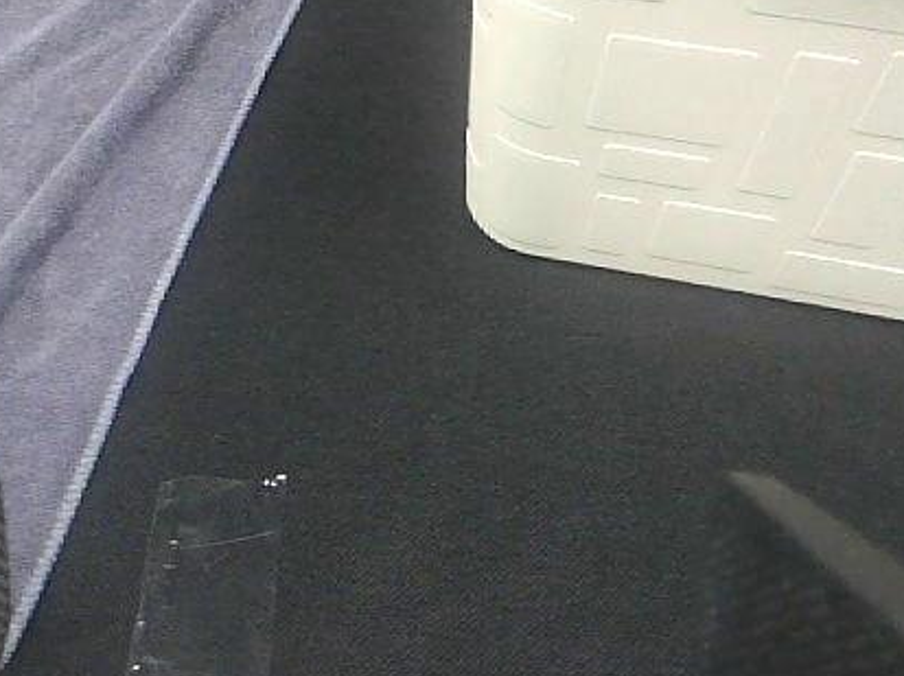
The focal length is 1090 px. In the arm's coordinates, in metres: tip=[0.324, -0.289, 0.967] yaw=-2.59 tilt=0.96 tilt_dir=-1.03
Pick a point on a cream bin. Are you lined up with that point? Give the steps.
Cream bin: at (749, 68)
Going straight down, the gripper lands: below the picture
Offset right in the picture ~ 0.132 m
Offset up in the picture ~ 0.205 m
Picture right, in the arm's axes = (cos(yaw), sin(yaw)) = (cos(-2.59), sin(-2.59)) = (-0.852, -0.524)
Picture up, in the arm's axes = (-sin(yaw), cos(yaw)) = (0.524, -0.852)
Move = offset right * picture right + offset up * picture up = 0.132 * (-0.852, -0.524) + 0.205 * (0.524, -0.852) = (-0.005, -0.244) m
New position = tip + move = (0.324, -0.289) + (-0.005, -0.244) = (0.319, -0.533) m
Distance to move = sqrt((-0.005)**2 + (-0.244)**2) = 0.244 m
Lined up (within 0.02 m)? 0.244 >= 0.02, so no
